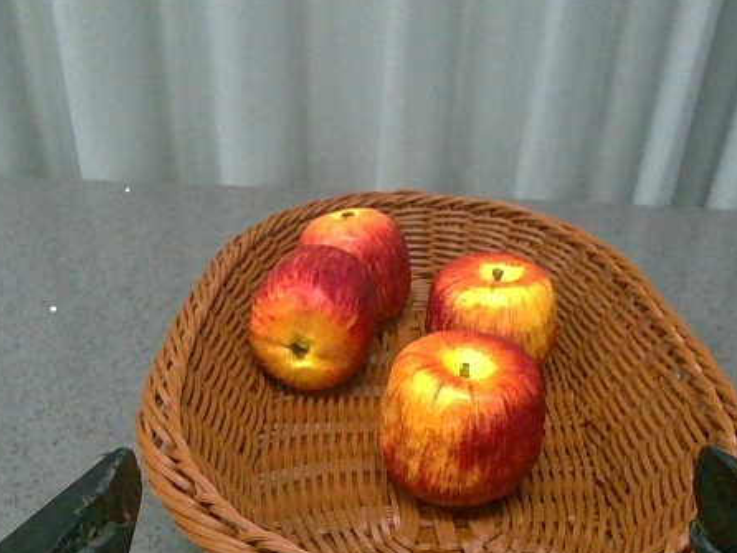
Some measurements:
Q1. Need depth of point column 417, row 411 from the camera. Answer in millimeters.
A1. 250mm

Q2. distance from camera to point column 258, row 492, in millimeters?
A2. 277mm

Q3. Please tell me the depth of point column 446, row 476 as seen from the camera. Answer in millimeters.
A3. 252mm

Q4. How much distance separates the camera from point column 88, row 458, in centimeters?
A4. 31.3cm

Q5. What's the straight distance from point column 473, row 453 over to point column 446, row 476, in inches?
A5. 0.6in

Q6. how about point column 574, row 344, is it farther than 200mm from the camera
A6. yes

